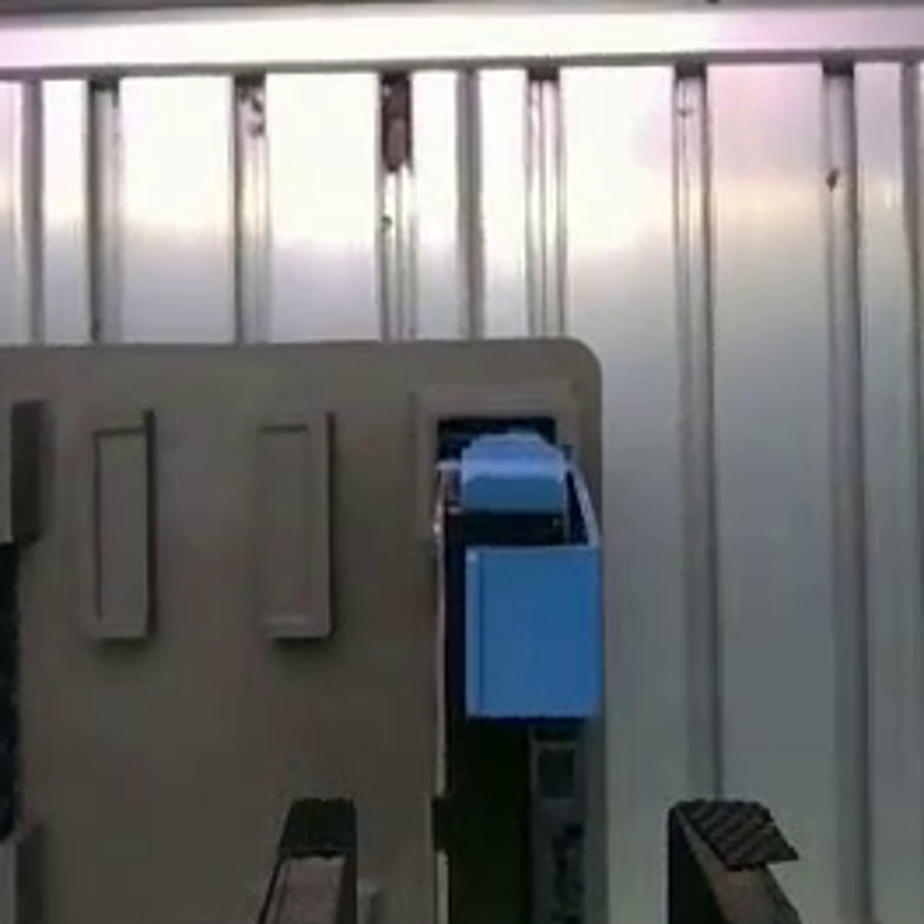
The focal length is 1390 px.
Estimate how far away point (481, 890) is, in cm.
21.6
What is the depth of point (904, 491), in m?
0.371
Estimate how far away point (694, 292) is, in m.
0.376
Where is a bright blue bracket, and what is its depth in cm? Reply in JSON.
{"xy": [530, 593], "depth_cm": 21.3}
